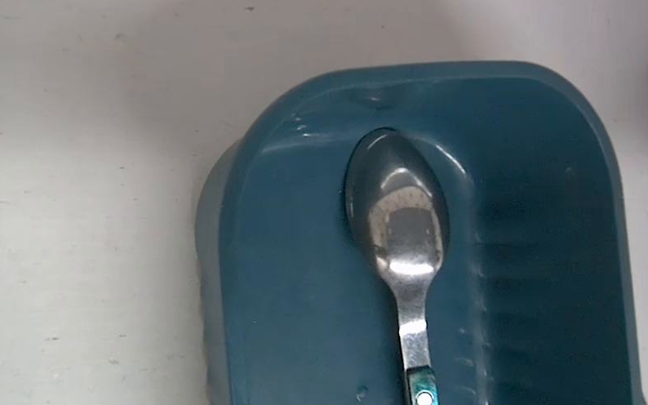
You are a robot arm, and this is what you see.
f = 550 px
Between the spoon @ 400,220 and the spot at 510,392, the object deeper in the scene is the spot at 510,392.
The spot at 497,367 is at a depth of 28.2 cm.
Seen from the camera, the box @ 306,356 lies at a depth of 23.8 cm.
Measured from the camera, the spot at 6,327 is 17.9 cm away.
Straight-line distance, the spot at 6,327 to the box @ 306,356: 12.1 cm.
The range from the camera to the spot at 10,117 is 18.0 cm.
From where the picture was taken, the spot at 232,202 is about 15.9 cm away.
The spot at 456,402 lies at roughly 27.7 cm from the camera.
